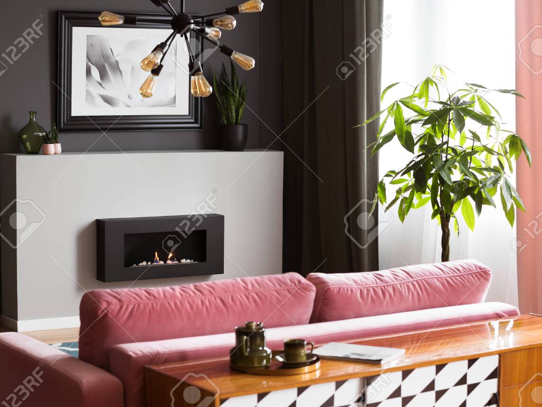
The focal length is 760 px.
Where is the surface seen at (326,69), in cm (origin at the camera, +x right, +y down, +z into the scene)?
(42, -103, 583)

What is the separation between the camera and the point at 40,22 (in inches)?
219

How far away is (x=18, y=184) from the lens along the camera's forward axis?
202 inches

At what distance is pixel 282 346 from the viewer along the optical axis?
2.29 meters

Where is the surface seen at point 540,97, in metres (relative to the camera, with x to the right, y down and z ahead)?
(1.50, -0.59, 4.22)

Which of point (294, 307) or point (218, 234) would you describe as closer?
point (294, 307)

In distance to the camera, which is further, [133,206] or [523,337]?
[133,206]

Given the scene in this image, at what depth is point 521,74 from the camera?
430cm

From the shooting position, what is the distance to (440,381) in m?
2.24

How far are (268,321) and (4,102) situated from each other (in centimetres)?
378

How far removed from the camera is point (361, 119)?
216 inches

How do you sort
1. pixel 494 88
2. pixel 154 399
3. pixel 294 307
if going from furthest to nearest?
pixel 494 88, pixel 294 307, pixel 154 399

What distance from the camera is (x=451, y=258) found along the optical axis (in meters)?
5.00

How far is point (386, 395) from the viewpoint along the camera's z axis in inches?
83.8

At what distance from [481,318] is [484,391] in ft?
1.53

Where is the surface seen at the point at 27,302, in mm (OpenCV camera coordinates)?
(-1668, 682, 5230)

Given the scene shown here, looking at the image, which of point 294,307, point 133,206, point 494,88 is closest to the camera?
point 294,307

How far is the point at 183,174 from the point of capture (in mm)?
5713

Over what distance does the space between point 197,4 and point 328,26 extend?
1.14 metres

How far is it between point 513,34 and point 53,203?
10.5 feet

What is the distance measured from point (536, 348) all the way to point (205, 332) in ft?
3.44

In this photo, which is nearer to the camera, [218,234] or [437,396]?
[437,396]

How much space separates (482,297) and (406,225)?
2.45m
